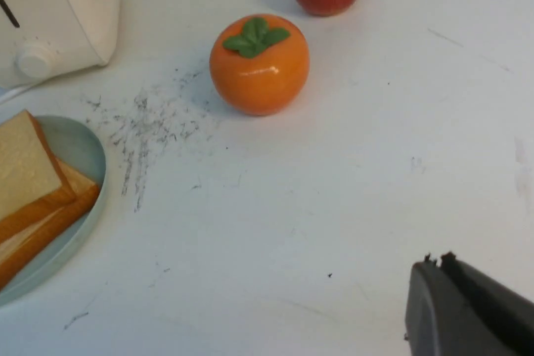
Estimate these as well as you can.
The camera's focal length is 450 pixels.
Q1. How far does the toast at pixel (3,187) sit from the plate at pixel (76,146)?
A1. 7.6cm.

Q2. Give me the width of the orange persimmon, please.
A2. 8.0cm.

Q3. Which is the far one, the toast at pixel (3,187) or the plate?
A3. The plate.

